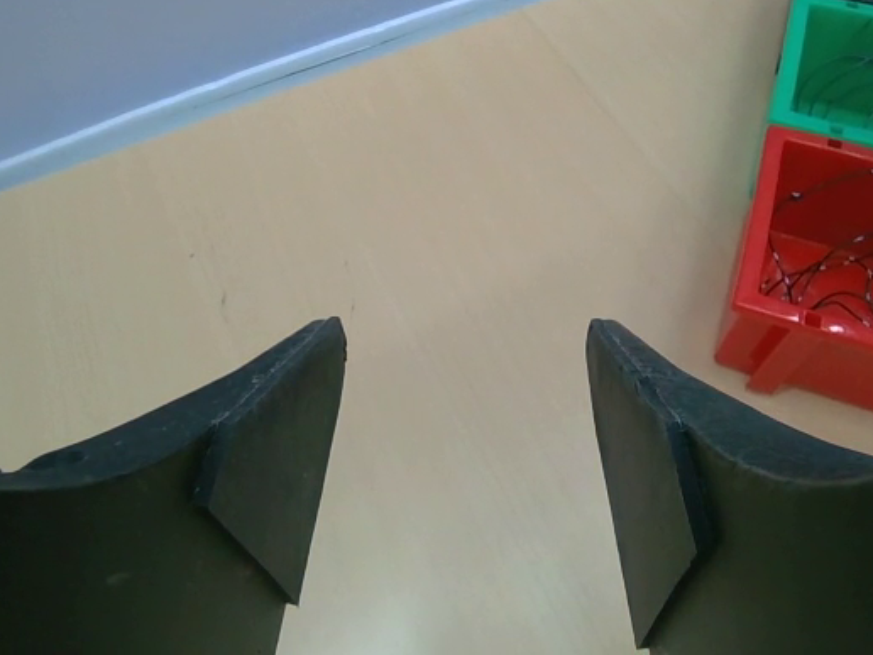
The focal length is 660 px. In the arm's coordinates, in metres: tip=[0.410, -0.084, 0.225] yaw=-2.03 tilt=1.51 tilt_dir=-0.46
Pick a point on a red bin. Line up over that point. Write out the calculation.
Red bin: at (858, 368)
Where the gripper would land: (502, 542)
Error right in the image ≈ 0.173 m
Error up in the image ≈ 0.065 m
Image right, in the arm's axes = (cos(yaw), sin(yaw)) = (cos(-2.03), sin(-2.03)) = (-0.443, -0.896)
Image up, in the arm's axes = (-sin(yaw), cos(yaw)) = (0.896, -0.443)
Move = error right * image right + error up * image up = 0.173 * (-0.443, -0.896) + 0.065 * (0.896, -0.443) = (-0.018, -0.184) m
Target = tip + move = (0.410, -0.084) + (-0.018, -0.184) = (0.392, -0.268) m
Distance to move = sqrt((-0.018)^2 + (-0.184)^2) = 0.185 m
Lined up before moving (within 0.02 m)? 0.185 >= 0.02, so no
